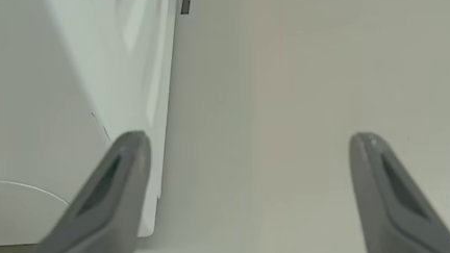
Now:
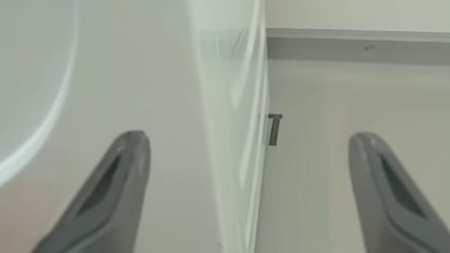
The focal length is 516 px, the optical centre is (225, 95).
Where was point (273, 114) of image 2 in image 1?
out of view
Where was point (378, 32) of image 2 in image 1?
out of view
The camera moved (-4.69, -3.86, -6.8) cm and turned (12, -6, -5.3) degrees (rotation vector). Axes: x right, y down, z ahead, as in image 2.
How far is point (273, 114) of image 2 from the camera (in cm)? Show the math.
Same point in image 1: out of view, so can't triangulate
Depth ≈ 83.1 cm
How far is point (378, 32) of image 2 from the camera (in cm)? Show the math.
Same point in image 1: out of view, so can't triangulate
Depth ≈ 90.6 cm
